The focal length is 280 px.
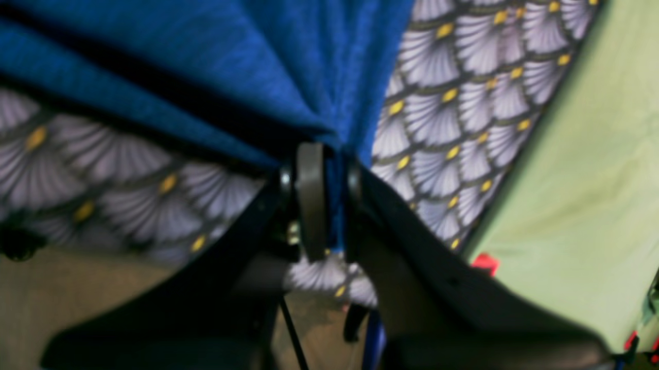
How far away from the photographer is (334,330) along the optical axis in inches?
48.10

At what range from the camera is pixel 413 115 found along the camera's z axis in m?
0.138

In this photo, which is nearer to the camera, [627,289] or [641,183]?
[641,183]

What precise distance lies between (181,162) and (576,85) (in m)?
0.217

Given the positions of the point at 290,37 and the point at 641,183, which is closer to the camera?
the point at 290,37

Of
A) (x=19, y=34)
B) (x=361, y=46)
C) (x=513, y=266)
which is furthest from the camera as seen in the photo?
(x=513, y=266)

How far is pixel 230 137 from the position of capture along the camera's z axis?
0.103 m

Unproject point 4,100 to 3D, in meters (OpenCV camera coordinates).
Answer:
(-0.098, -0.026, 0.083)

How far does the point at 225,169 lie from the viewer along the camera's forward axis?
112mm

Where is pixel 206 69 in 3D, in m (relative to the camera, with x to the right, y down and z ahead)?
(-0.040, -0.037, 0.090)

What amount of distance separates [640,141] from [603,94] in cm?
8.5

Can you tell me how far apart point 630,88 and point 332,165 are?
22.9 cm

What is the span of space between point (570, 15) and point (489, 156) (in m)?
0.086

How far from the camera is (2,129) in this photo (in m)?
0.084

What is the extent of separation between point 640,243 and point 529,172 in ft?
0.803

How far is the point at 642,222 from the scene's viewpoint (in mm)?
277

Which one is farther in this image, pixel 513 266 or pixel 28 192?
pixel 513 266

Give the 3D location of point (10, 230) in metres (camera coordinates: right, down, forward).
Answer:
(-0.108, 0.015, 0.094)

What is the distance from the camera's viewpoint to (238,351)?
0.037 metres

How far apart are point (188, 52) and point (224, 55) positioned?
10 mm

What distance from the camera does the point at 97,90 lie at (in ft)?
0.278

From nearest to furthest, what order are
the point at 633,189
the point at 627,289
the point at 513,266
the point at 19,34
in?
1. the point at 19,34
2. the point at 513,266
3. the point at 633,189
4. the point at 627,289

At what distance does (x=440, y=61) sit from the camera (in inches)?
5.22
